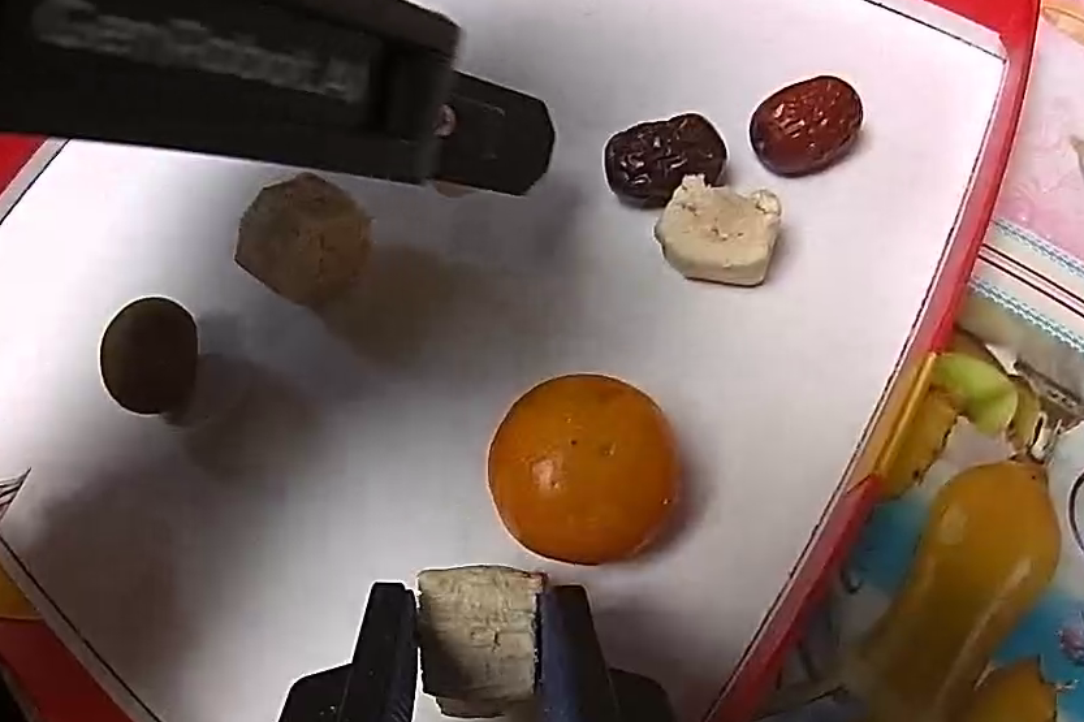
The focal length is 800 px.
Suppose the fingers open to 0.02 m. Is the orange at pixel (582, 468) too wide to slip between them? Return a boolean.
true
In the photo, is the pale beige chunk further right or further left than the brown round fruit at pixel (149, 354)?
right
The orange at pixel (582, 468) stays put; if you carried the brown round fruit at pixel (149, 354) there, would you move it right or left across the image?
right
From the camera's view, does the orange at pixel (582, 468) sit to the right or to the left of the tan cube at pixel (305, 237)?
right
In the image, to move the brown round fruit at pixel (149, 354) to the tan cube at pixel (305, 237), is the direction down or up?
up
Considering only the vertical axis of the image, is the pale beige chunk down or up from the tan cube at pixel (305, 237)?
down
